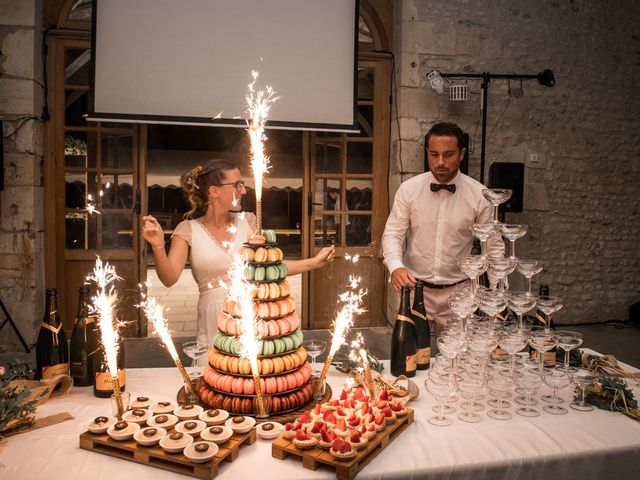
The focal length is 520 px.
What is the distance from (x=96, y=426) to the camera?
142 centimetres

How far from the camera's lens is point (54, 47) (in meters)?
4.88

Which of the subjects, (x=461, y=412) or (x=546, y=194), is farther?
(x=546, y=194)

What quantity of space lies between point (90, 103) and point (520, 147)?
4257mm

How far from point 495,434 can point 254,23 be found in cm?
437

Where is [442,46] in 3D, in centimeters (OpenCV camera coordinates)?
(123, -194, 522)

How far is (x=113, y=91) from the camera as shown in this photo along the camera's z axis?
4.66 m

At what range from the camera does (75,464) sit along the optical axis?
52.2 inches

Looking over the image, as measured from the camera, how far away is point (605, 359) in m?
2.13

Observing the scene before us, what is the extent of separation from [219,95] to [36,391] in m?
3.69

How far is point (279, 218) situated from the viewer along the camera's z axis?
15.0 meters

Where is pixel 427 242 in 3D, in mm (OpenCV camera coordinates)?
(665, 15, 3227)

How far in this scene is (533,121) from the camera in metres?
5.55

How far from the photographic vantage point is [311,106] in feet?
16.5

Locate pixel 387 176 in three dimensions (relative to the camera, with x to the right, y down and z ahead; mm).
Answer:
(714, -672, 5520)

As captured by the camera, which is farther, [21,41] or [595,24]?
[595,24]

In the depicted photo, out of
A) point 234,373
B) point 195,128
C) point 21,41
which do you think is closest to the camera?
point 234,373

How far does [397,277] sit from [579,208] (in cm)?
436

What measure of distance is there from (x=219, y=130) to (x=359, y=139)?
11729 mm

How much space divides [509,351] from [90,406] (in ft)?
4.54

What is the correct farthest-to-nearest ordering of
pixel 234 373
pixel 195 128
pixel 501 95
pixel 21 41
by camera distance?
pixel 195 128
pixel 501 95
pixel 21 41
pixel 234 373

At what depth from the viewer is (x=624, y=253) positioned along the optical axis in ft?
19.9
